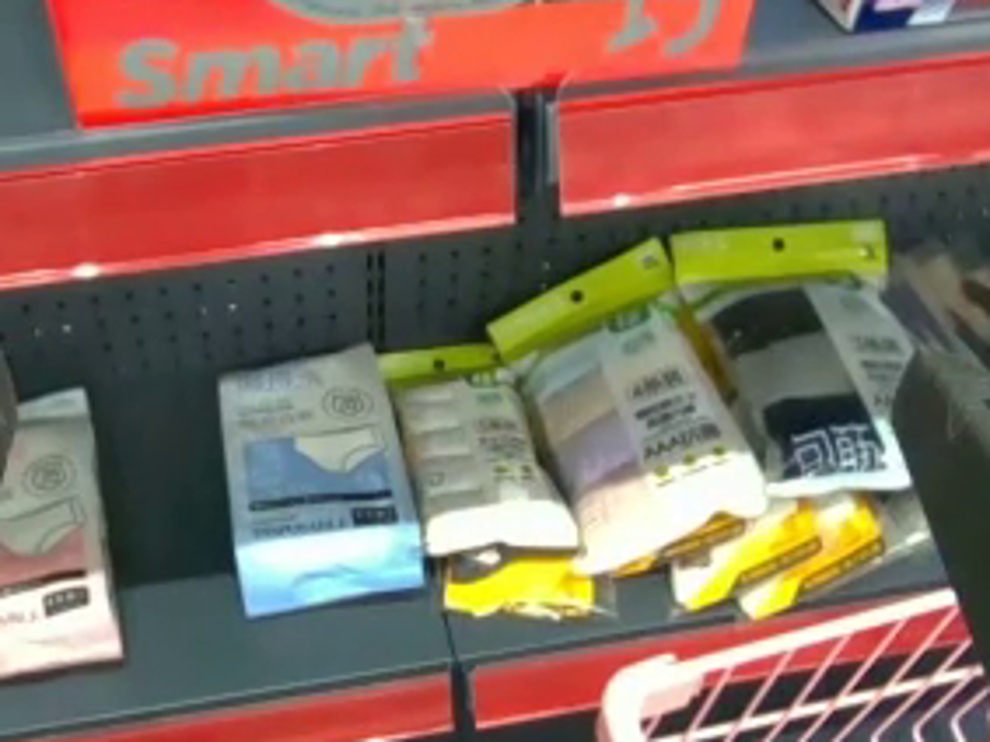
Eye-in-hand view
I need the width of the pack at pixel (x=330, y=547). Round it.
4 in.
